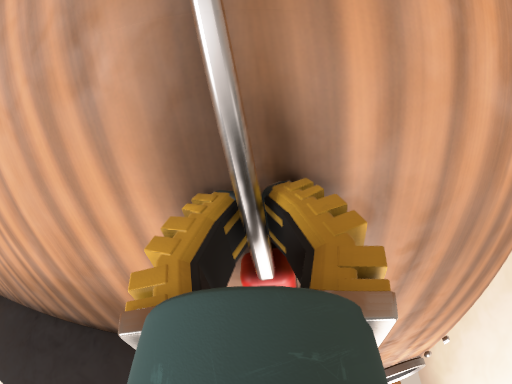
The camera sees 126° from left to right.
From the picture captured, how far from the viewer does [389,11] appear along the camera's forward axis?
7.1 cm

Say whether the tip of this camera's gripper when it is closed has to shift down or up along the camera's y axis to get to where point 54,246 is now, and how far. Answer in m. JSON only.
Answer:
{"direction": "down", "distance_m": 0.035}

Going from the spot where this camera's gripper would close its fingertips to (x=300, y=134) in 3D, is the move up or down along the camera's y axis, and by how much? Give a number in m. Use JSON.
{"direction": "up", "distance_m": 0.042}

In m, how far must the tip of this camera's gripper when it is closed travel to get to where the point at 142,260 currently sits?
0.098

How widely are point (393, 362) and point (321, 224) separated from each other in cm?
51.6

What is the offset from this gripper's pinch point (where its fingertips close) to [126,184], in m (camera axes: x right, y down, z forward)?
(-0.074, -0.019, 0.002)

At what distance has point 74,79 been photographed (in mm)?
86

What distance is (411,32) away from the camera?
74mm

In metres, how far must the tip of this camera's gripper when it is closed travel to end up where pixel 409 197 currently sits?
0.095

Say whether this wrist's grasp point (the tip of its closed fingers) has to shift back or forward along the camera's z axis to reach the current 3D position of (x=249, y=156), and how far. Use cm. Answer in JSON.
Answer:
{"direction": "back", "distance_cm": 3.4}

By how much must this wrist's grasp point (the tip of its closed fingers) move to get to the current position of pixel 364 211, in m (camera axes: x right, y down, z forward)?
(0.064, -0.003, 0.010)

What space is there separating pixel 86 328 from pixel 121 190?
0.282 m

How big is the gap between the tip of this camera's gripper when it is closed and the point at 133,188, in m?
0.072

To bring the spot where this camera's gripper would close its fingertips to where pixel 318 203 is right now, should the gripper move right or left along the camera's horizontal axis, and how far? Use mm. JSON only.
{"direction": "right", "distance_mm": 25}

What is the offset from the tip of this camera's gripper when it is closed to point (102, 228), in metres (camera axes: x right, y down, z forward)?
(-0.108, 0.011, 0.020)

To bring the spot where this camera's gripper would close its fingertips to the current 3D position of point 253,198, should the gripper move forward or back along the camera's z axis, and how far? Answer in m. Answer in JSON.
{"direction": "back", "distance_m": 0.026}

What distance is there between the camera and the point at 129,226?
13.6cm

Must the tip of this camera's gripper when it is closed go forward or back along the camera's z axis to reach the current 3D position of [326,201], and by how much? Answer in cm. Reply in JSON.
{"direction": "back", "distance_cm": 2.5}

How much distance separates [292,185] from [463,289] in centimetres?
29.4

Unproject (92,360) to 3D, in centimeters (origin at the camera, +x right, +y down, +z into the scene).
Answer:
(-21.0, 21.7, 19.1)
